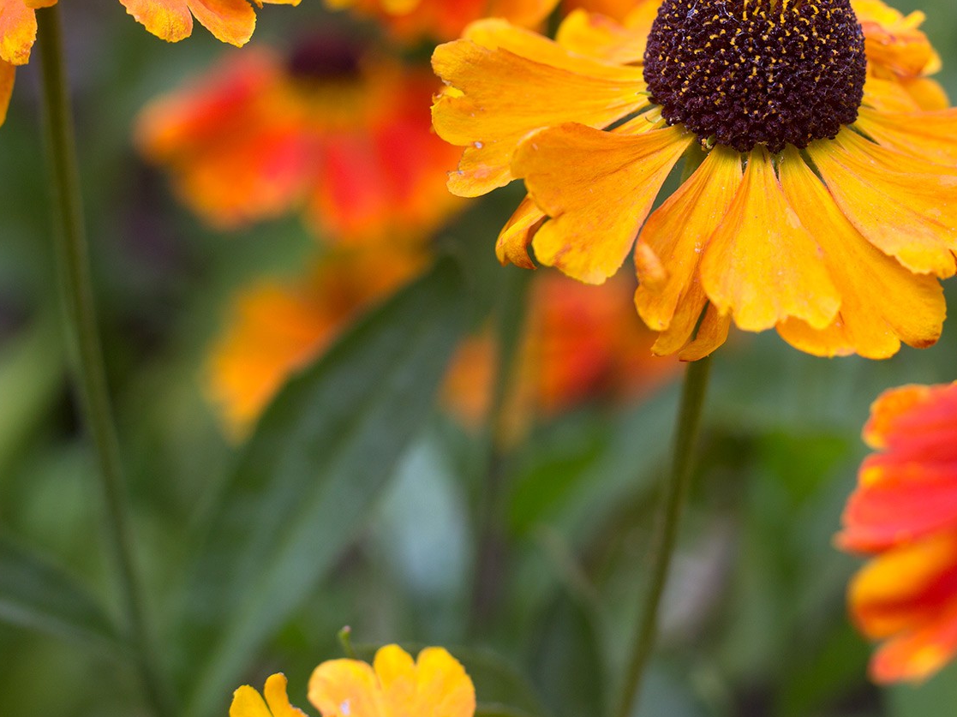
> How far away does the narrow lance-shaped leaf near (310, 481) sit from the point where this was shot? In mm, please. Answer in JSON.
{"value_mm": 229}
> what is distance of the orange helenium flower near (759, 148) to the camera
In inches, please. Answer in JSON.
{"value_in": 7.3}
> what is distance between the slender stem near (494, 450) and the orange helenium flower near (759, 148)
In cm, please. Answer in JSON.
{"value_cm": 6.9}
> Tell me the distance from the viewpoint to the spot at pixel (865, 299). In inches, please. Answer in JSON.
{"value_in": 7.0}
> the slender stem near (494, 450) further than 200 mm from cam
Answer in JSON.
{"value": true}
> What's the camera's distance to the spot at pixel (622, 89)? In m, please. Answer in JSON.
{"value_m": 0.194}
